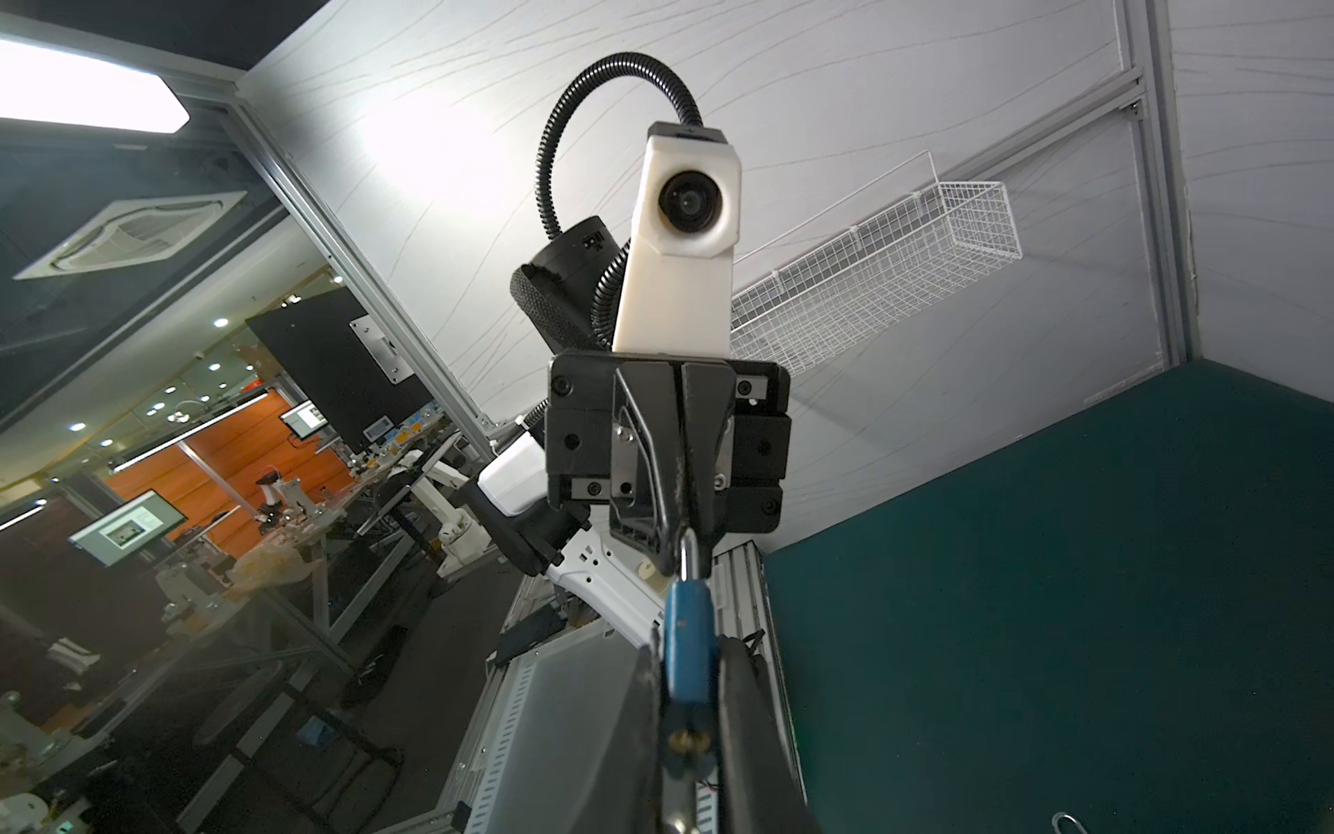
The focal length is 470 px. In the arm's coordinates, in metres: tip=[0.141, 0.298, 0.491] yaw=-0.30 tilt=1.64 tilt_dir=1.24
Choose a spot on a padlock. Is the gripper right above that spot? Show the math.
Padlock: at (690, 643)
Going straight down, the gripper lands at: (686, 670)
Gap right in the image ≈ 0.006 m
Gap up in the image ≈ -0.005 m, ignoring height (the point only appears above the landing spot because of the viewpoint)
Image right, in the arm's axes = (cos(yaw), sin(yaw)) = (cos(-0.30), sin(-0.30)) = (0.955, -0.296)
Image up, in the arm's axes = (-sin(yaw), cos(yaw)) = (0.296, 0.955)
Move = gap right × image right + gap up × image up = 0.006 × (0.955, -0.296) + (-0.005) × (0.296, 0.955) = (0.004, -0.007) m
Target = tip + move = (0.141, 0.298) + (0.004, -0.007) = (0.145, 0.291) m
Distance to move = √(0.004² + (-0.007)²) = 0.008 m
Lined up (within 0.02 m)? 0.008 < 0.02, so yes
